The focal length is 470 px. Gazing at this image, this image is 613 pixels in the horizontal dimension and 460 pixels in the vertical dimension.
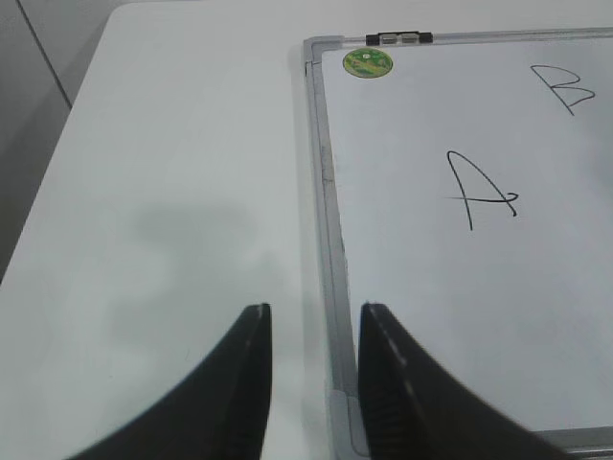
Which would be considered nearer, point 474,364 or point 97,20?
point 474,364

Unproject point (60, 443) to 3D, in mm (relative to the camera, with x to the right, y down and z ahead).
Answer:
(-161, 150, 311)

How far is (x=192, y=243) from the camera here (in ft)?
1.338

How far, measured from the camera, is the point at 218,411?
7.2 centimetres

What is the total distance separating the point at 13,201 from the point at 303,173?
67.6cm

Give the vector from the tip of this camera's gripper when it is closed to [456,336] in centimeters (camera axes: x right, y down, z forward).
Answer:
(10.9, 5.6, 23.3)

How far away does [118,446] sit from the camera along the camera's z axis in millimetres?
63

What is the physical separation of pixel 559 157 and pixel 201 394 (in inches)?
18.78

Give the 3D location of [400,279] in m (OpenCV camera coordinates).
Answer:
(0.077, 0.053, 0.383)

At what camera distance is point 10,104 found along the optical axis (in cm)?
74.5

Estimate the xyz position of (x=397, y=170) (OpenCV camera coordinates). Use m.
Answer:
(0.089, -0.043, 0.457)

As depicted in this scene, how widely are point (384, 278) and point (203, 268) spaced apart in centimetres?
15.0

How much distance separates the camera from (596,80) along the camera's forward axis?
1.769ft

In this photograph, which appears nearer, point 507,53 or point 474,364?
point 474,364

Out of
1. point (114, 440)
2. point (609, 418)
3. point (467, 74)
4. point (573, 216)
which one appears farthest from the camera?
point (467, 74)

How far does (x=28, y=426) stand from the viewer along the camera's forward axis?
0.317m

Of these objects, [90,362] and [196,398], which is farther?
[90,362]

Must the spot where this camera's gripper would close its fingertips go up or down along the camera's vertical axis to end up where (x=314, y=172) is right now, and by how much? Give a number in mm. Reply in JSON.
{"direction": "up", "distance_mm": 77}

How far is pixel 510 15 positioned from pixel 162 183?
501 millimetres

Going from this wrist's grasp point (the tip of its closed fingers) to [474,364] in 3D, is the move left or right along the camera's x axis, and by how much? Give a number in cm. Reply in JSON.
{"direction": "right", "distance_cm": 11.8}

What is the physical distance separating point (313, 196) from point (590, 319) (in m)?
0.243

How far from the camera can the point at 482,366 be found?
1.112ft

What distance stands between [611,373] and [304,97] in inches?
14.96

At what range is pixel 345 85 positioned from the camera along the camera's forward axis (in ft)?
1.762

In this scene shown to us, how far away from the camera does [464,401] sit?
0.252 ft

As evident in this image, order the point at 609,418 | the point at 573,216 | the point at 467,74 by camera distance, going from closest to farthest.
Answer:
the point at 609,418 → the point at 573,216 → the point at 467,74

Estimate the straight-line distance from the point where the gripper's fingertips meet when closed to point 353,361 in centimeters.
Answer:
23.5
